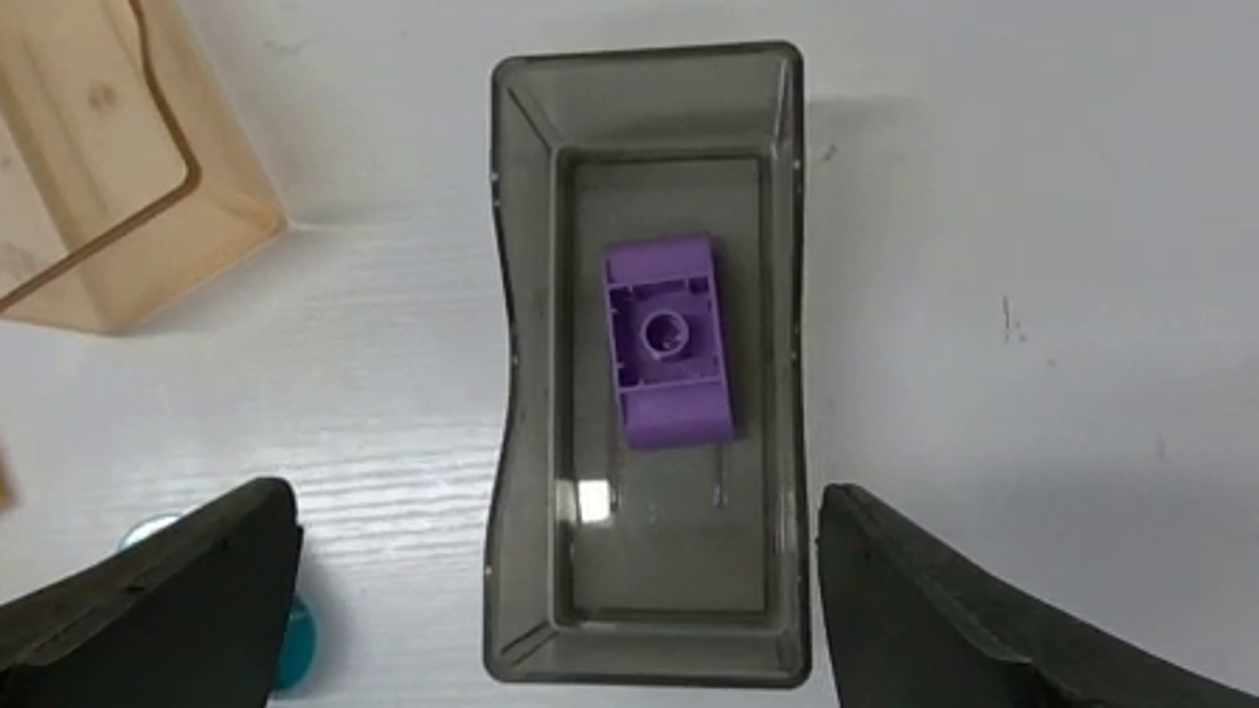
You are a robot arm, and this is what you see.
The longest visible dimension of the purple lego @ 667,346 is 5.9 cm.
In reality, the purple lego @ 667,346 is 3.2 cm wide.
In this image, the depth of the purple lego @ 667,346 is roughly 32.1 cm.
